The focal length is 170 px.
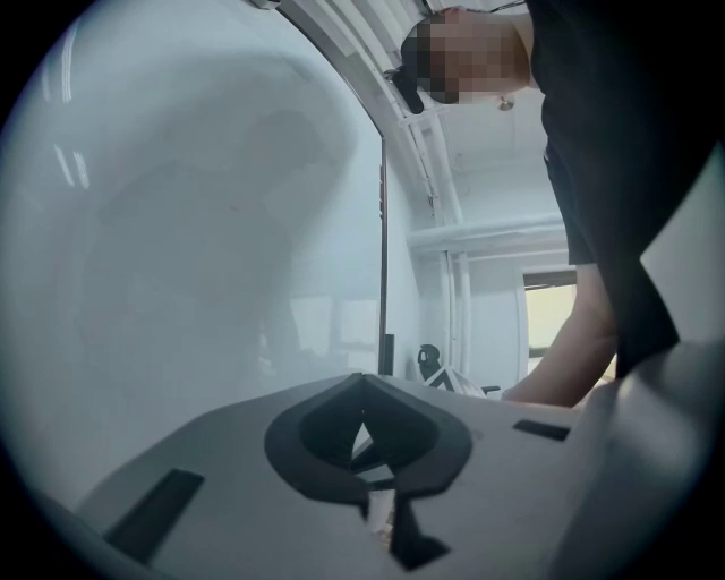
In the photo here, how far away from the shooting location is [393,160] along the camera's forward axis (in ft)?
5.199

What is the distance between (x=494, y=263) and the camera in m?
1.606

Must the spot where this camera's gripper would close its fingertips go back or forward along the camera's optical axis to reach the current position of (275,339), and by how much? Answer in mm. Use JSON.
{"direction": "forward", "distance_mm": 27}

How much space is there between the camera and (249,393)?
0.110m

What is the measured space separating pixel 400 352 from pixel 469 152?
2.669m

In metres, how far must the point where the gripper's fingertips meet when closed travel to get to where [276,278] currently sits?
0.110

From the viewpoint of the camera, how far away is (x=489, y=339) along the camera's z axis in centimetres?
149.6

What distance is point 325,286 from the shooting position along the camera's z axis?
7.69 inches

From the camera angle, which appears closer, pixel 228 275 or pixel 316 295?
pixel 228 275

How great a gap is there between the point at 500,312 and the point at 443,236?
100.0 centimetres

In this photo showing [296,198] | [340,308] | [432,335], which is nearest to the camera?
[296,198]

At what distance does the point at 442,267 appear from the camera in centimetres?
173.1

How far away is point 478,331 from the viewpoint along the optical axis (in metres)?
1.562

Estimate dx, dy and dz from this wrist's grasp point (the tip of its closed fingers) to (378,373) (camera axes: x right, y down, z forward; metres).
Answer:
(0.021, 0.095, 0.178)

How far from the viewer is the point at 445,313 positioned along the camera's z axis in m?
1.616

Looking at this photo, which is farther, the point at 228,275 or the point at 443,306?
the point at 443,306

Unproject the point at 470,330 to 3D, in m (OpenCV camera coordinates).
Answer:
(1.060, 0.393, 1.496)

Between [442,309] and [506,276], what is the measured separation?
809 millimetres

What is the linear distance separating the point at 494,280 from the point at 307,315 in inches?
80.71

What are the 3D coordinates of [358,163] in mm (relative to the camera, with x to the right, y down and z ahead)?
(-8, -241, 281)

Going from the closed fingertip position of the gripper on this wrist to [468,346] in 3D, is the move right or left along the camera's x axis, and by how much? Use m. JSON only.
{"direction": "right", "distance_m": 1.023}

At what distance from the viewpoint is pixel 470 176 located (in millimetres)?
1783

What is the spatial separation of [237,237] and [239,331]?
0.235ft

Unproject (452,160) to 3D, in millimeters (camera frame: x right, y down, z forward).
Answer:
(1149, -1669, 1728)

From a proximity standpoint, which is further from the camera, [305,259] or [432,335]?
[432,335]

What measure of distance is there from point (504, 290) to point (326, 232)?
2.036 meters

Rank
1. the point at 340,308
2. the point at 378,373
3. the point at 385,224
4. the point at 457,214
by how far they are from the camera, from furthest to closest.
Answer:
the point at 457,214 → the point at 385,224 → the point at 378,373 → the point at 340,308
